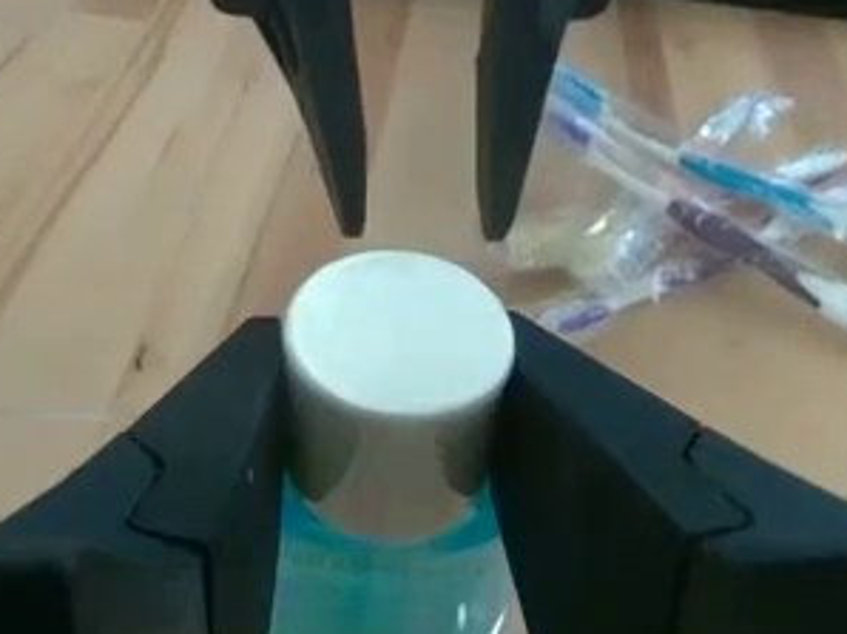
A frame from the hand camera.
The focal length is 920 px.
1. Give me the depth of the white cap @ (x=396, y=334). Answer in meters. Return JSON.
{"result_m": 0.090}
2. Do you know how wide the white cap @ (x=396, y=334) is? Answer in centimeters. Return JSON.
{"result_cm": 1.9}
